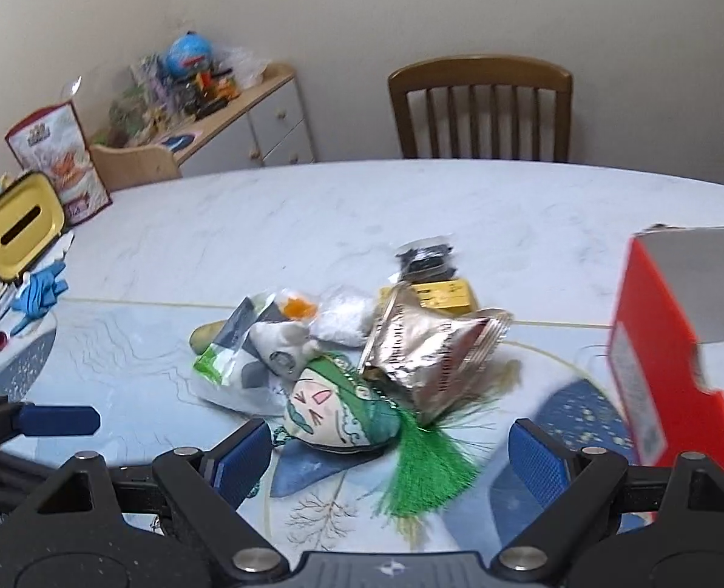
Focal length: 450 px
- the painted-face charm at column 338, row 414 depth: 27 centimetres
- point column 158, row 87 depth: 104 centimetres
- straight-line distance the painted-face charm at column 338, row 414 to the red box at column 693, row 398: 20 centimetres
